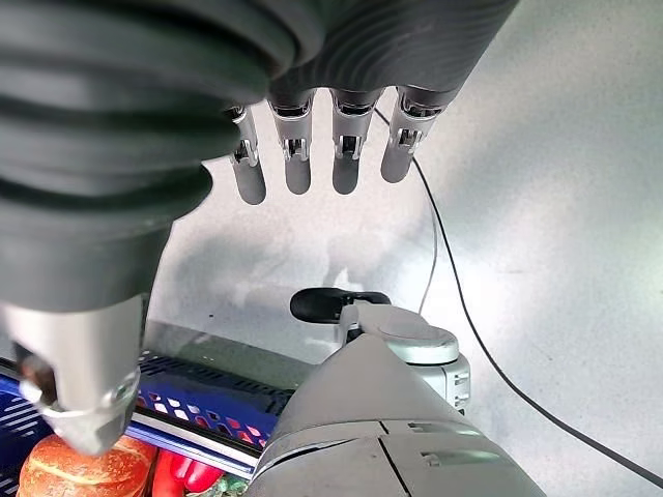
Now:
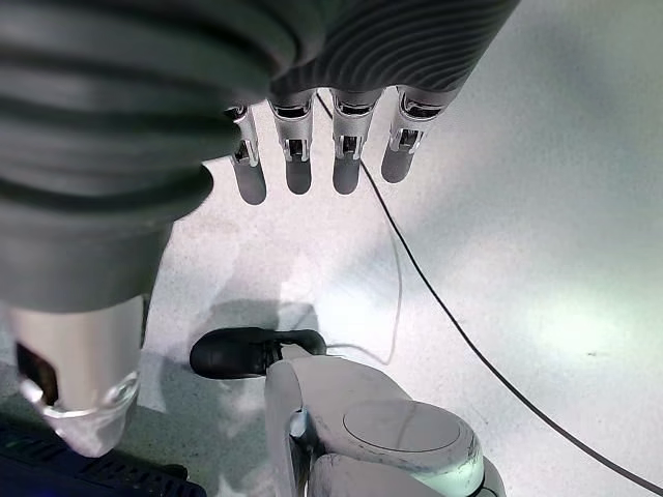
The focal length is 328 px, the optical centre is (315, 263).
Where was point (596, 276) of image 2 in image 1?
out of view
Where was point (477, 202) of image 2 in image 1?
[524, 158]
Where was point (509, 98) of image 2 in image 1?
[551, 50]
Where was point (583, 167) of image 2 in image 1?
[644, 102]
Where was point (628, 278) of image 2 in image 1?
out of view
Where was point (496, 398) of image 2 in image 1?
[559, 338]
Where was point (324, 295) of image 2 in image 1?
[385, 261]
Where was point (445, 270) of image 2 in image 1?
[497, 226]
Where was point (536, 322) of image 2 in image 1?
[598, 265]
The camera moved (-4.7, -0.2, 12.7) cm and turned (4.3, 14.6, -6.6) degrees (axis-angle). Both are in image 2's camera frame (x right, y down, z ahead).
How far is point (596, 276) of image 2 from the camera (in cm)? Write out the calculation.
In image 1: out of view, so can't triangulate
Estimated depth ≈ 61.0 cm
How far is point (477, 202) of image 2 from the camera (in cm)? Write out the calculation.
In image 1: (524, 158)
Lens distortion: small
With the camera's turn undone = (524, 158) rotated by (-4.3, -14.6, 6.6) degrees = (426, 212)
Disparity in x = 426 - 477 = -51 px
Pixels from centre = 426 - 315 = 111 px
Depth = (focal length * move right - pixels from centre * move ahead) / disparity = (328 * (-4.7) - 111 * 12.7) / (-51) = (-1541.6 - 1409.7) / (-51) = -2951.3 / (-51) = 57.9 cm
